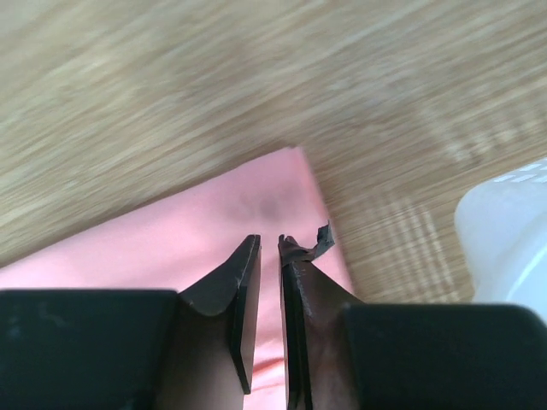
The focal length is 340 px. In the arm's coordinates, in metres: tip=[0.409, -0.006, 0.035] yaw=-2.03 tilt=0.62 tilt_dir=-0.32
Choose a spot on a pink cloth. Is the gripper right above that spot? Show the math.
Pink cloth: at (172, 241)
Where the gripper would land: (273, 230)
Offset right in the image ~ -0.054 m
Offset up in the image ~ -0.009 m
Image right, in the arm's axes = (cos(yaw), sin(yaw)) = (cos(-2.03), sin(-2.03)) = (-0.443, -0.896)
Image up, in the arm's axes = (-sin(yaw), cos(yaw)) = (0.896, -0.443)
Move = offset right * image right + offset up * image up = -0.054 * (-0.443, -0.896) + (-0.009) * (0.896, -0.443) = (0.016, 0.052) m
Target = tip + move = (0.409, -0.006) + (0.016, 0.052) = (0.425, 0.046) m
Length of the move = sqrt(0.016**2 + 0.052**2) = 0.054 m
Lined up (within 0.02 m)? 0.054 >= 0.02, so no
